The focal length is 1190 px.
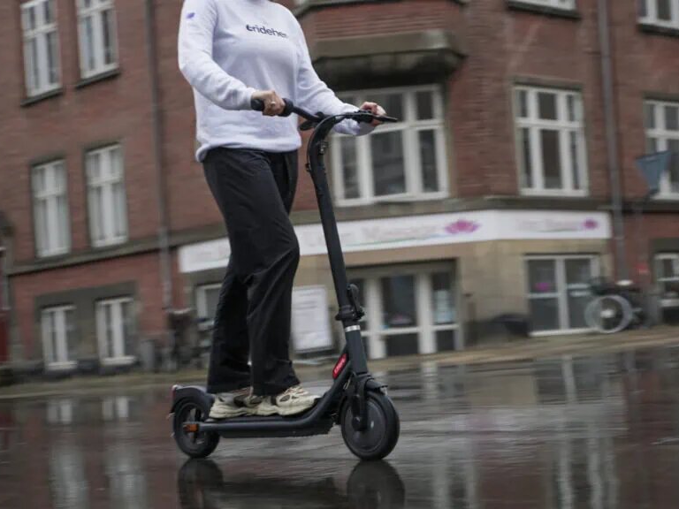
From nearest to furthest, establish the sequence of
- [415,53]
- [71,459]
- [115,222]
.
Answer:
[71,459], [415,53], [115,222]

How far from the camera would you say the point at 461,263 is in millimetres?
20027

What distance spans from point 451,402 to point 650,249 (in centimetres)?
1621

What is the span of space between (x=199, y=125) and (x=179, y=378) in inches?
507

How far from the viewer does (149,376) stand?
796 inches

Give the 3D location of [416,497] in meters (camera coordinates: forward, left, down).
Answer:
(3.64, -0.24, 0.74)

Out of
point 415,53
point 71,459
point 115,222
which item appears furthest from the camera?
point 115,222

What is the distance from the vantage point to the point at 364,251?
793 inches

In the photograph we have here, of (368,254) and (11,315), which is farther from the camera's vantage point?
(11,315)

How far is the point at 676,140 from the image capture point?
23395 millimetres

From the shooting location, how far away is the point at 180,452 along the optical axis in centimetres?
555

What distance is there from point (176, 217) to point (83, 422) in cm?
1423

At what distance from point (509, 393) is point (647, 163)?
13.5 m

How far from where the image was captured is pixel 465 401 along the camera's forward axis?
697cm

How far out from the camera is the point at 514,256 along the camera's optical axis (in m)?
20.2

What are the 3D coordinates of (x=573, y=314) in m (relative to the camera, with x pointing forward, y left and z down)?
(21.25, -4.19, 1.07)

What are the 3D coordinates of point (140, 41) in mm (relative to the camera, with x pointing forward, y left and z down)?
(23152, 3851, -4126)

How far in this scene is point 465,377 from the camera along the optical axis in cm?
980

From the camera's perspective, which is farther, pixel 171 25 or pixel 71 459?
pixel 171 25

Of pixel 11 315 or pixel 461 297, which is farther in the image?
pixel 11 315

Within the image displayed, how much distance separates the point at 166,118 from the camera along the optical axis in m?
22.6

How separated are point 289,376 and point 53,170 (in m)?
21.6

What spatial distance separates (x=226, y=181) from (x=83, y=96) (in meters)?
20.4
